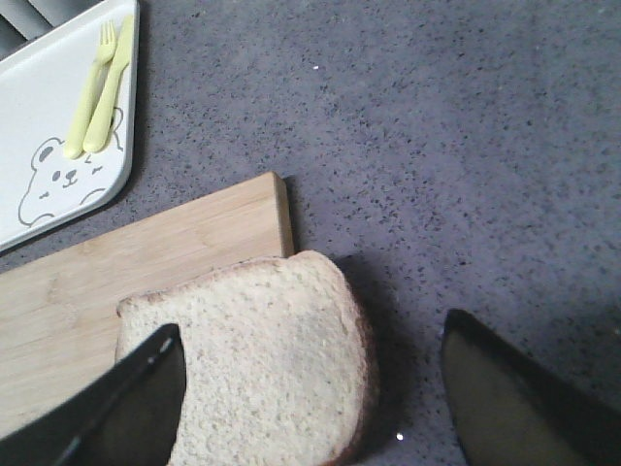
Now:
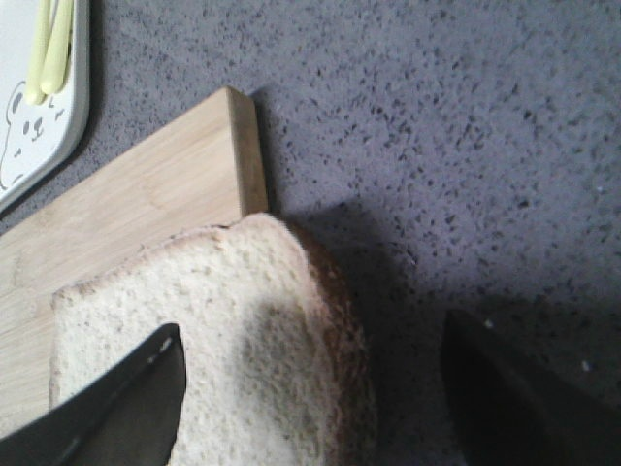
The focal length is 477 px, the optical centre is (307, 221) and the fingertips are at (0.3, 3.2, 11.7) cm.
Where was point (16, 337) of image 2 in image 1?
[48, 344]
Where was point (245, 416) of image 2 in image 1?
[298, 373]
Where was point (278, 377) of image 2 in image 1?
[322, 348]
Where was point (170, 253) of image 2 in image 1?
[237, 273]
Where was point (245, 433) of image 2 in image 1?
[297, 384]
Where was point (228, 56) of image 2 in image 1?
[264, 151]
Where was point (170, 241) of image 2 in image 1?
[238, 264]
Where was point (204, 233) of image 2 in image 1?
[267, 260]
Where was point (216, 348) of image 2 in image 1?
[276, 333]
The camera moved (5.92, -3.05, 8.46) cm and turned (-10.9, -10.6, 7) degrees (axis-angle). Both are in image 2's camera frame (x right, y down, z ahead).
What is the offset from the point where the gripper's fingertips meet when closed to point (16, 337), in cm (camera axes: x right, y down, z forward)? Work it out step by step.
In image 1: (48, 344)
Lens distortion: small
Corrected for the turn = (48, 344) rotated by (10.9, 10.6, -7) degrees = (169, 267)
Shift in x = 169 - 16 = 153 px
Pixels from centre = 169 - 307 = -138 px
Depth = (focal length * move right - pixels from centre * move ahead) / shift = (477 * 5.92 - (-138) * 8.46) / 153 = (2823.84 - (-1167.48)) / 153 = 3991.32 / 153 = 26.1 cm
Right of the camera ≈ -15.8 cm
Down from the camera ≈ 6.2 cm
From the fingertips = (right, down, depth) - fingertips = (-15.8, 6.2, 26.1) - (0.3, 3.2, 11.7) = (-16.1, 3.0, 14.4) cm
Between the fingers? no
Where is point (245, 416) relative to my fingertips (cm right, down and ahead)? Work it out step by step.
In image 1: (298, 373)
Lens distortion: small
Corrected for the turn = (298, 373) rotated by (10.9, 10.6, -7) degrees = (398, 274)
Shift in x = 398 - 245 = 153 px
Pixels from centre = 398 - 307 = 91 px
Depth = (focal length * move right - pixels from centre * move ahead) / shift = (477 * 5.92 - 91 * 8.46) / 153 = (2823.84 - 769.86) / 153 = 2053.98 / 153 = 13.4 cm
Right of the camera = (x - centre x) * depth / focal length = (245 - 307) * 13.4 / 477 = -1.7 cm
Down from the camera = (y - centre y) * depth / focal length = (416 - 221) * 13.4 / 477 = 5.5 cm
From the fingertips = (right, down, depth) - fingertips = (-1.7, 5.5, 13.4) - (0.3, 3.2, 11.7) = (-2.0, 2.3, 1.7) cm
Between the fingers? no
